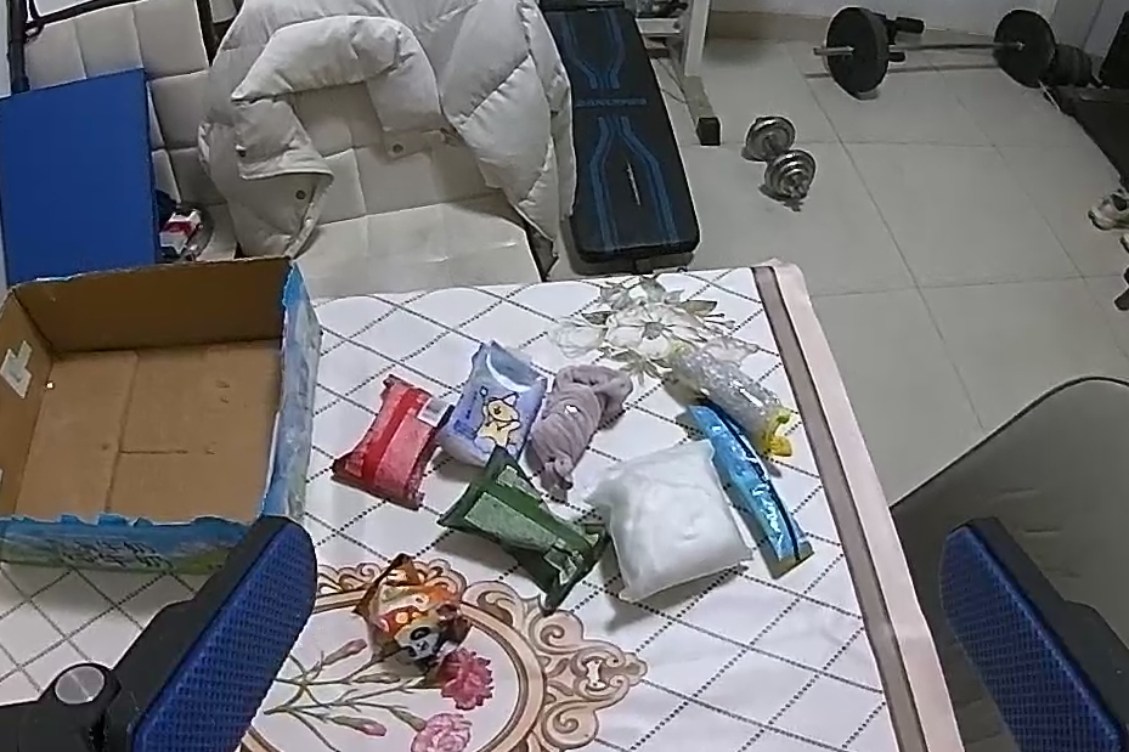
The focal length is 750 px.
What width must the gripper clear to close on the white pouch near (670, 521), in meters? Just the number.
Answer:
0.094
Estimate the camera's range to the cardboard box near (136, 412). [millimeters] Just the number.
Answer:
600
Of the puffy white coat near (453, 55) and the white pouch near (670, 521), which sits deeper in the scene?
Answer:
puffy white coat
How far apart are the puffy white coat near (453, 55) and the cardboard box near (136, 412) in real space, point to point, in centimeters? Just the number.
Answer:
68.3
